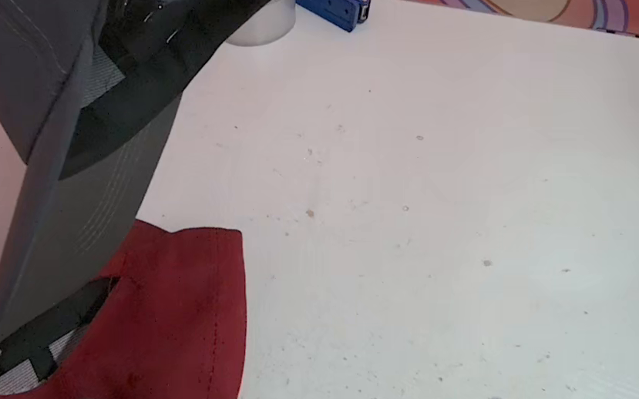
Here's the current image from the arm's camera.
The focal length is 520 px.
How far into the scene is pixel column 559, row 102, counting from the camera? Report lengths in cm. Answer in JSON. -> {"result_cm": 50.3}
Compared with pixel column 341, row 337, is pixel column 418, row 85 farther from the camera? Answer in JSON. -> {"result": true}
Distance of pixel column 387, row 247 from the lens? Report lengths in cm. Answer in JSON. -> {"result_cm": 40.4}
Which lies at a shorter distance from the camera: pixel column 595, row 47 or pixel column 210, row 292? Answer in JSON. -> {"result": "pixel column 210, row 292"}
